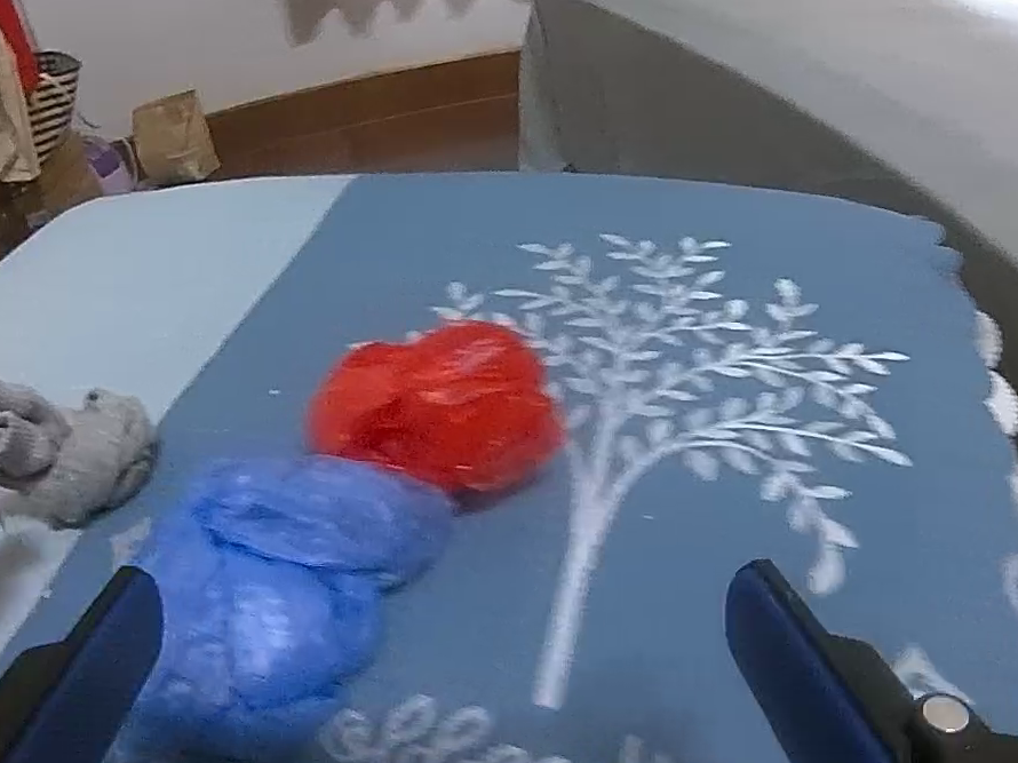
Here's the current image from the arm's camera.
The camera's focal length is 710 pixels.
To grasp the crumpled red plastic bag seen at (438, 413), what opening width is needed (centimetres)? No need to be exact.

5 cm

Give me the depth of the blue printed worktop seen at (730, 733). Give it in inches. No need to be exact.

6 in

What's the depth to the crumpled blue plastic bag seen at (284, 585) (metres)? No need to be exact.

0.16 m

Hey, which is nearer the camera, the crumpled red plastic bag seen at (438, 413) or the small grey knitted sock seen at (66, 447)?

The crumpled red plastic bag

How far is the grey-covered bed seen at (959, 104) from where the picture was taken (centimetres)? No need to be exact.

56 cm

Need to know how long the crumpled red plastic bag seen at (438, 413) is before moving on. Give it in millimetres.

73 mm

